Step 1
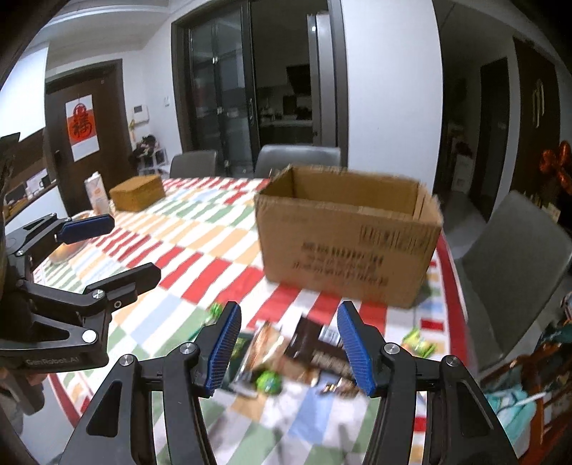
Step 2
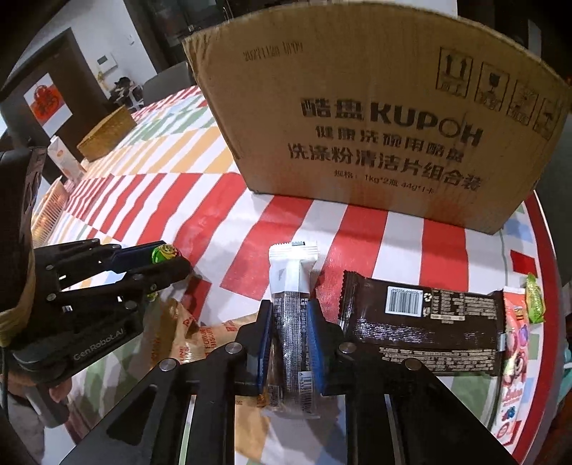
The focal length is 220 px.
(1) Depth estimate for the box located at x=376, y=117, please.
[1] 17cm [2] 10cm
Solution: 2
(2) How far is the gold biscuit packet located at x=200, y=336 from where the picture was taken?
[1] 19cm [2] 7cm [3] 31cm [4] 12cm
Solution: 4
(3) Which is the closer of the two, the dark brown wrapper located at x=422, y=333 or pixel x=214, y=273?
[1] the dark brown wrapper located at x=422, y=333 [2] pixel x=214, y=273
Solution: 1
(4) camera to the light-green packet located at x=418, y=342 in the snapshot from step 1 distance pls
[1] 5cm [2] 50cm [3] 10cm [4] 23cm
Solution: 4
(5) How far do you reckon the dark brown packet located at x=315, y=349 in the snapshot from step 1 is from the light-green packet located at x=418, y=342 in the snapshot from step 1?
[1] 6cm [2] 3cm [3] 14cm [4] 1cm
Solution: 3
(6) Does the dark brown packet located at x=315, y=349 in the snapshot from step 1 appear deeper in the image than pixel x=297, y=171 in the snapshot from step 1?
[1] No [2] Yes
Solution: 1
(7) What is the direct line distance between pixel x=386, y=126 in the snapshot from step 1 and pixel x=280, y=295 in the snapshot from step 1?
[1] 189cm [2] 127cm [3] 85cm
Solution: 2
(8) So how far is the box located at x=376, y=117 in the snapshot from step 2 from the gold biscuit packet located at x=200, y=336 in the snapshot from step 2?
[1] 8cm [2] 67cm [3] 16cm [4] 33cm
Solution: 3
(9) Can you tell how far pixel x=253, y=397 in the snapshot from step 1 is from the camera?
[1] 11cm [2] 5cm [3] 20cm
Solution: 3
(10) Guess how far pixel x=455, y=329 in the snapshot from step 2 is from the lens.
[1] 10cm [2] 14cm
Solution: 1
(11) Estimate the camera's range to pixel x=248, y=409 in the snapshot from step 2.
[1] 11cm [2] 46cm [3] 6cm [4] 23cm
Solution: 1
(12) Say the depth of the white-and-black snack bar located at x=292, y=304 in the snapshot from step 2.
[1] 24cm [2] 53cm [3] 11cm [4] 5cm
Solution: 3
